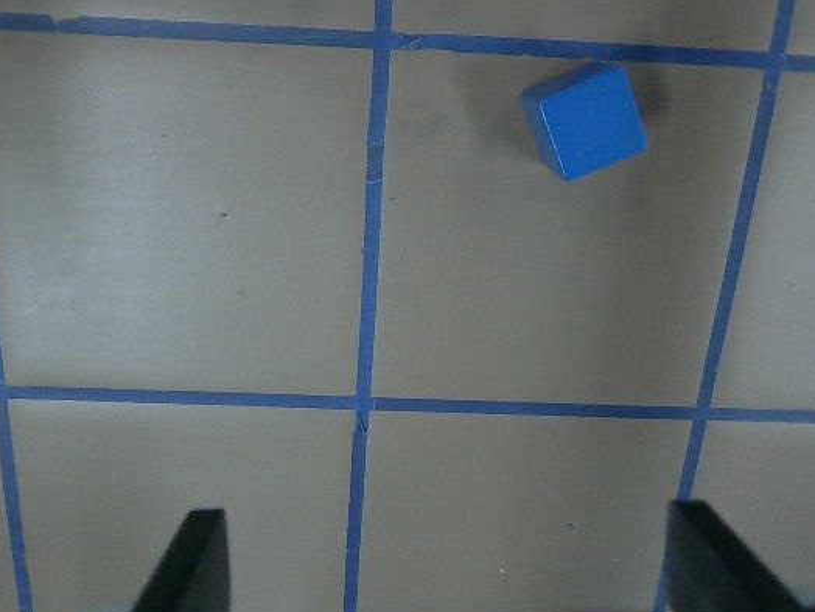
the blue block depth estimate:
389 mm
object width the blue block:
55 mm
